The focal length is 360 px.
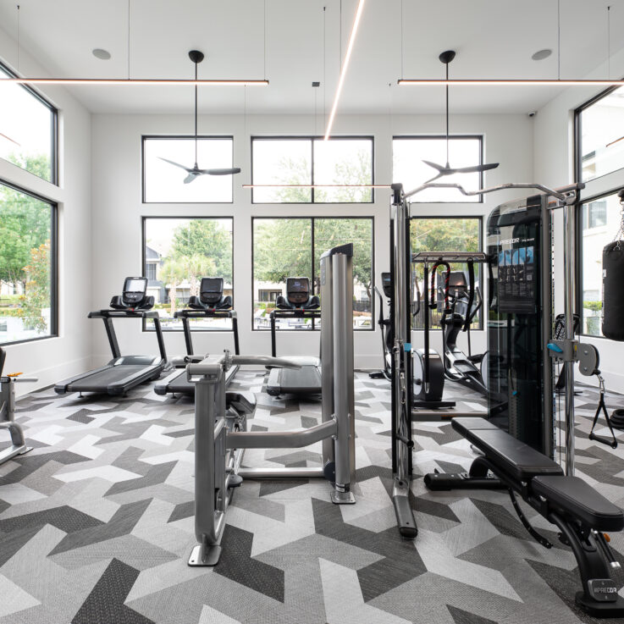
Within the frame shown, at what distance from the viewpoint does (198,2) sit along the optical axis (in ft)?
13.4

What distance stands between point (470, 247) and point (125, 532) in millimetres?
6580

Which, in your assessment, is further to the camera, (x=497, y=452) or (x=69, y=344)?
(x=69, y=344)

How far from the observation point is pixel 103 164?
6453mm

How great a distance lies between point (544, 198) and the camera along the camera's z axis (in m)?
2.30

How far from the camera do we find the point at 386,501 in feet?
7.26

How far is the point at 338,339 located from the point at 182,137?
609cm

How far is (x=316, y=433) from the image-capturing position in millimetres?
2102

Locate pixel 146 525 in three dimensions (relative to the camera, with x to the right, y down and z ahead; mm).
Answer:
(-901, 1159, 1969)

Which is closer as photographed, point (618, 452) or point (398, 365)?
point (398, 365)

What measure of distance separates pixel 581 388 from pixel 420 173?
4427mm

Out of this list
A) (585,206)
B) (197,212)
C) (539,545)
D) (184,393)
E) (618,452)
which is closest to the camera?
(539,545)

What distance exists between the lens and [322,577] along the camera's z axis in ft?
5.24

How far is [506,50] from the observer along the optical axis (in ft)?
16.0

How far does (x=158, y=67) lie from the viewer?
17.1 ft

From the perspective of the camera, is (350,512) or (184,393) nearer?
(350,512)

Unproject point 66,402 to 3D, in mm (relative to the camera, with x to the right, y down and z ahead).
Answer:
(-2979, 1099, 4398)

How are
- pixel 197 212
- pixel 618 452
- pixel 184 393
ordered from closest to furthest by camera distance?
pixel 618 452 → pixel 184 393 → pixel 197 212

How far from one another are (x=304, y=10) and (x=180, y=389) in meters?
4.64

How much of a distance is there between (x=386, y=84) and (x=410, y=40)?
3.11 ft

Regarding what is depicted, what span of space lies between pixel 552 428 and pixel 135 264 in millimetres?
6531

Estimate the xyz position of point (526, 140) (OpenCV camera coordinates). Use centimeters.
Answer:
(390, -311, 660)

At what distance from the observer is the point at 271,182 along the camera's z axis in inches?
264
